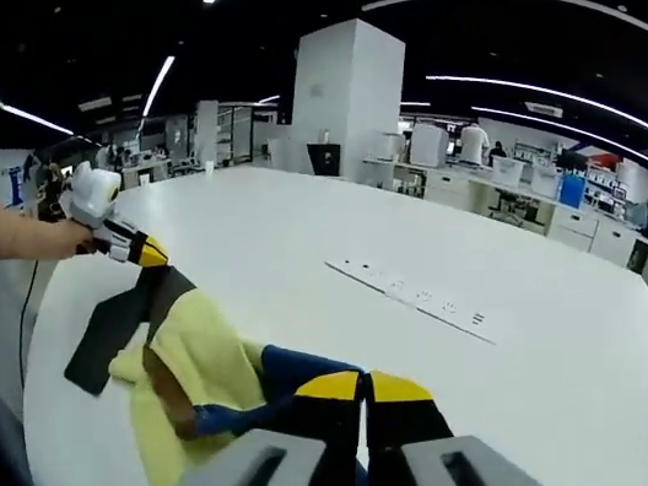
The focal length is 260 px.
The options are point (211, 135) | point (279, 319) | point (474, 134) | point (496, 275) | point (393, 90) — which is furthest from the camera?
point (211, 135)

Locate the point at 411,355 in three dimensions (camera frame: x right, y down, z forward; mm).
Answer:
(90, 120, 244)

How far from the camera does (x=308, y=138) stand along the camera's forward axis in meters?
2.920

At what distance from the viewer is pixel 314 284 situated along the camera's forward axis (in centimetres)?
37.9

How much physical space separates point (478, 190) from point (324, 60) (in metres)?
2.266

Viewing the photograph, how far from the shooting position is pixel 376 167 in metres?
2.911

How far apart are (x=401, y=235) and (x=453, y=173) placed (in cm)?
174.4

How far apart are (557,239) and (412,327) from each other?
6.429 feet

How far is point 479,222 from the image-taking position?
2.265ft

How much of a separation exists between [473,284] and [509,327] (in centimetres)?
11.5

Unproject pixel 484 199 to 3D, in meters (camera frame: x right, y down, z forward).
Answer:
(1.725, -0.494, 2.399)

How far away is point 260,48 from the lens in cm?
357.2

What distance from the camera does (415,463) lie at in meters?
0.042

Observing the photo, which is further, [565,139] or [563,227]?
[565,139]

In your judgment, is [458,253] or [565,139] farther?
[565,139]

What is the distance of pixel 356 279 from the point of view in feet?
1.291

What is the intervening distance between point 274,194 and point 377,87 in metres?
2.474

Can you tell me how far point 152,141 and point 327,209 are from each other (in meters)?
6.414

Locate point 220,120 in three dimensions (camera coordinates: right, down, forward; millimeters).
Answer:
(-2677, -3022, 5595)

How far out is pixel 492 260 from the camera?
448 millimetres

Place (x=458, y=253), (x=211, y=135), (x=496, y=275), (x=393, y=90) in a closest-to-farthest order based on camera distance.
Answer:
(x=496, y=275), (x=458, y=253), (x=393, y=90), (x=211, y=135)

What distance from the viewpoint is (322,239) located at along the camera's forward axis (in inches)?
21.15

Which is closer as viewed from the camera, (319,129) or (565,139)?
(319,129)
